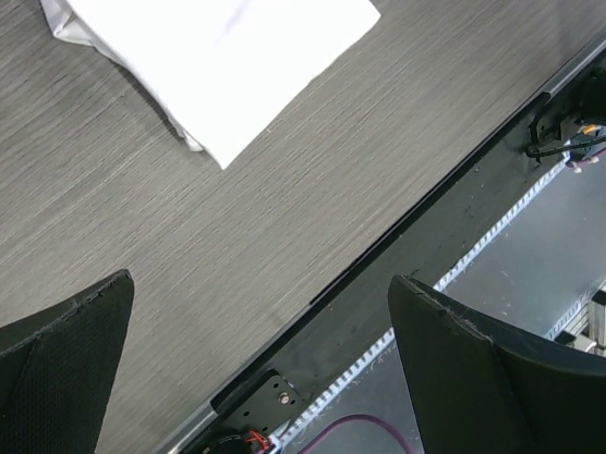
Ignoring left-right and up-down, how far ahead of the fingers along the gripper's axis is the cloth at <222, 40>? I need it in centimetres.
18.5

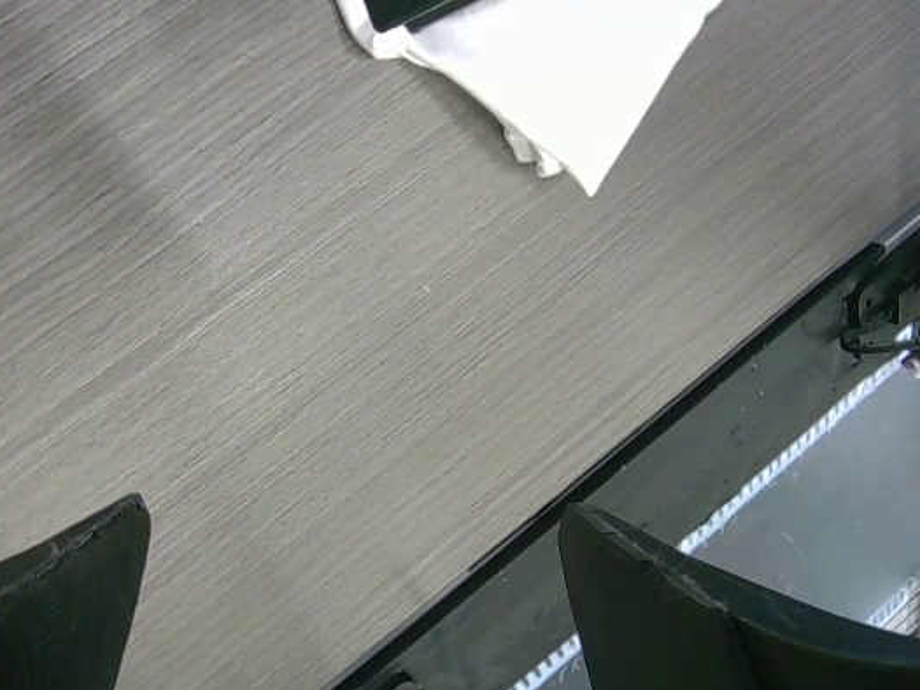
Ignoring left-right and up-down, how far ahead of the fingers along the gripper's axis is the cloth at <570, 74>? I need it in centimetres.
22.6

